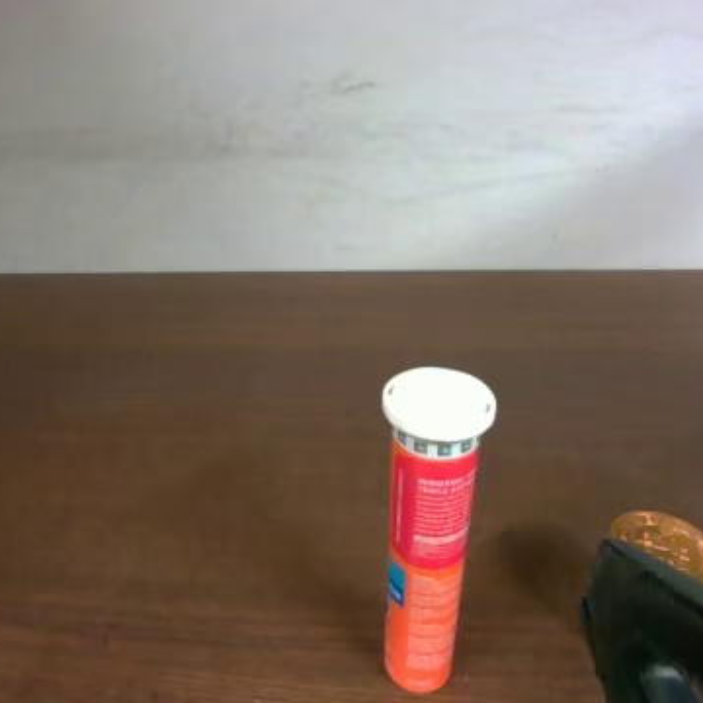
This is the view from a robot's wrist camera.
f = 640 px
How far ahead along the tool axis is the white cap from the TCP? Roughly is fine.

About 0.09 m

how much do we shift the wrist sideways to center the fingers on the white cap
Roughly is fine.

Right: 0.05 m

